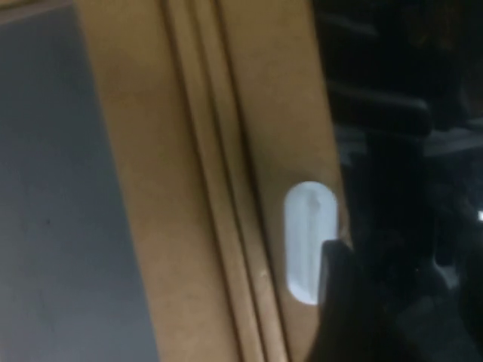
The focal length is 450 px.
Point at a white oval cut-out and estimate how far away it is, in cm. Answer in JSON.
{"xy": [309, 241], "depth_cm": 14.5}
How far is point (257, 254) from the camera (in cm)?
14.8
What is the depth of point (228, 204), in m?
0.146
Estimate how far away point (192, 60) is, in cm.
14.2
